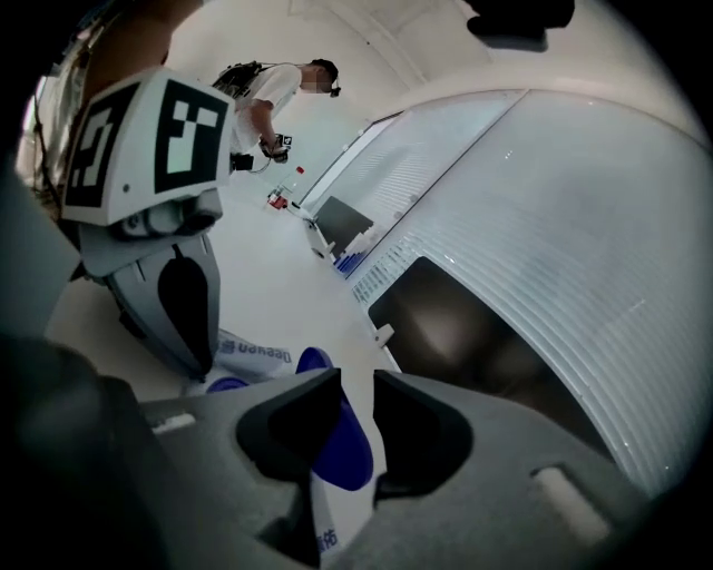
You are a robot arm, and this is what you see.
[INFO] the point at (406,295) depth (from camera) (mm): 426
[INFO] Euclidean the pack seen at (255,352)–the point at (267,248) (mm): 320
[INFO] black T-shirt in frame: no
